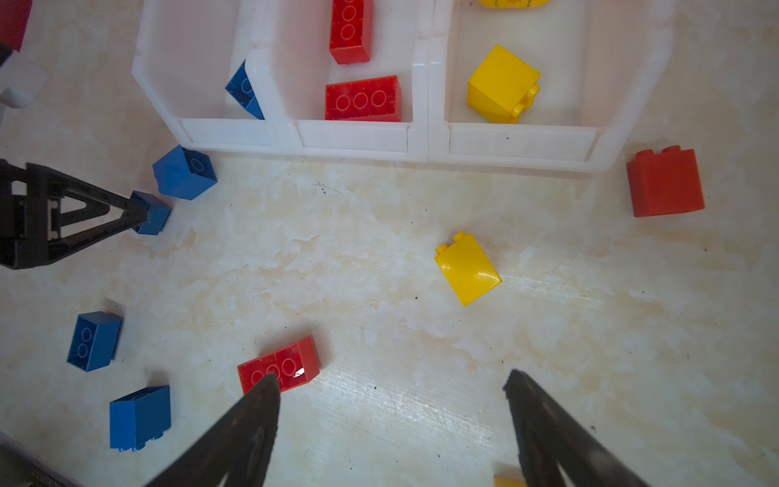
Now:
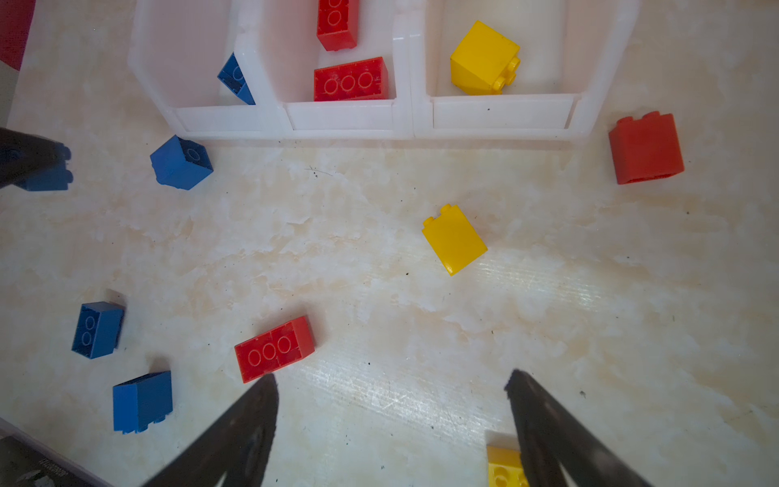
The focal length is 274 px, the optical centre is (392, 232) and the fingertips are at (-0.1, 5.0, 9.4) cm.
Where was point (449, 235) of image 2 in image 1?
[463, 263]
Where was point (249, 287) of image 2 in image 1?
[253, 303]
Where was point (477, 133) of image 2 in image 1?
[494, 161]
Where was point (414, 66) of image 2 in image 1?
[432, 92]
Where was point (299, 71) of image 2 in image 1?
[310, 86]
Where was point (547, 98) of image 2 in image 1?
[568, 131]
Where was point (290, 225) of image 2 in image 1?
[296, 242]
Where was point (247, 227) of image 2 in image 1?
[251, 242]
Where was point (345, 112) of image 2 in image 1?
[357, 132]
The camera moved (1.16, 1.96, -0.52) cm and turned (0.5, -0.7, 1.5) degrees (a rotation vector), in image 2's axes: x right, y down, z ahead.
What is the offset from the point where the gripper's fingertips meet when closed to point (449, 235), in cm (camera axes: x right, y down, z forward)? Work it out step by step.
Match in image 1: (463, 263)
Lens distortion: small
With the camera's turn undone = (463, 263) rotated by (-0.5, 0.7, -1.5) degrees = (467, 264)
Parallax in y = 264 - 235 = 29 px
Pixels from centre = 264 - 232 = 32 px
Depth = (focal length * move down - pixels from centre * move ahead) / parallax = (274 * 1.96 - 32 * (-0.52)) / 29 = (537.04 - (-16.64)) / 29 = 553.68 / 29 = 19.1 cm
Right of the camera = (x - centre x) * depth / focal length = (449 - 392) * 19.1 / 274 = 4.0 cm
Down from the camera = (y - centre y) * depth / focal length = (235 - 232) * 19.1 / 274 = 0.2 cm
From the fingertips = (right, down, depth) - fingertips = (4.0, 0.2, 19.1) - (-0.1, 5.0, 9.4) = (4.1, -4.8, 9.7) cm
Would closing now pinch that exact spot? no
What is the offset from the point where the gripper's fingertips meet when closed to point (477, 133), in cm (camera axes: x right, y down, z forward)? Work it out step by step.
Match in image 1: (494, 161)
Lens distortion: small, but non-square pixels can throw off triangulation
Depth: about 19.9 cm
Right of the camera: about 6.2 cm
Down from the camera: about -6.7 cm
From the fingertips = (right, down, depth) - fingertips = (6.2, -6.7, 19.9) - (-0.1, 5.0, 9.4) = (6.3, -11.7, 10.5) cm
Would closing now pinch that exact spot? no
